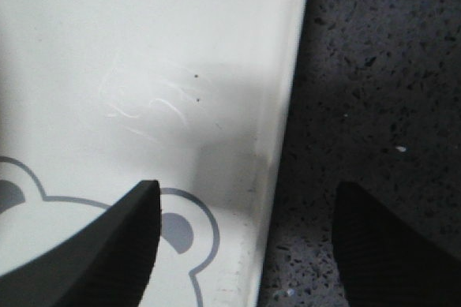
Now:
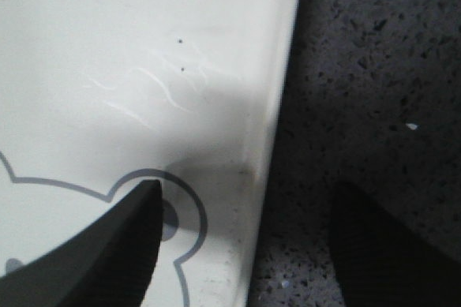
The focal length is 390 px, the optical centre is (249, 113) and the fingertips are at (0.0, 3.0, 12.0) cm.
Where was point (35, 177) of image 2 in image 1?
[64, 195]
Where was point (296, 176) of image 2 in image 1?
[299, 193]
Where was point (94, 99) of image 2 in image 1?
[119, 127]
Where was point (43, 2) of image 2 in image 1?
[76, 43]
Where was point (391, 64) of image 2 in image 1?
[381, 95]
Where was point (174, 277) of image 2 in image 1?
[189, 287]
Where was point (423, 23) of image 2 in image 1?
[408, 60]
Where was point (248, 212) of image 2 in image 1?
[256, 226]
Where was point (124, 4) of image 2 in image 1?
[148, 45]
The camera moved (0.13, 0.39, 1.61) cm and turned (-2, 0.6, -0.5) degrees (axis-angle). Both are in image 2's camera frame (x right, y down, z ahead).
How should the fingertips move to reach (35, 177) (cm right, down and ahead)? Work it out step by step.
In image 1: (64, 195)
Lens distortion: small
Corrected for the turn = (64, 195) rotated by (2, -0.6, 0.5) degrees = (60, 180)
Shift in x = 60 - 35 = 25 px
Pixels from centre = 60 - 249 = -189 px
Depth = (focal length · move right - pixels from centre · move ahead) / shift = (390 · 0.13 - (-189) · 1.61) / 25 = (50.7 - (-304.29)) / 25 = 354.99 / 25 = 14.2 cm
Right of the camera = (x - centre x) · depth / focal length = (35 - 249) · 14.2 / 390 = -7.8 cm
Down from the camera = (y - centre y) · depth / focal length = (177 - 113) · 14.2 / 390 = 2.3 cm
Offset = (right, down, depth) - fingertips = (-7.8, 2.3, 14.2) - (0.0, 3.0, 12.0) = (-7.8, -0.7, 2.2) cm
Between the fingers? no
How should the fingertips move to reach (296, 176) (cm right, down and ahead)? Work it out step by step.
In image 1: (299, 193)
Lens distortion: small
Corrected for the turn = (299, 193) rotated by (2, -0.6, 0.5) degrees = (294, 179)
Shift in y = 179 - 176 = 3 px, too small to triangulate
Depth ≈ 12.3 cm
Right of the camera = (x - centre x) · depth / focal length = (296 - 249) · 12.3 / 390 = 1.5 cm
Down from the camera = (y - centre y) · depth / focal length = (176 - 113) · 12.3 / 390 = 2.0 cm
Offset = (right, down, depth) - fingertips = (1.5, 2.0, 12.3) - (0.0, 3.0, 12.0) = (1.5, -1.0, 0.3) cm
Between the fingers? maybe
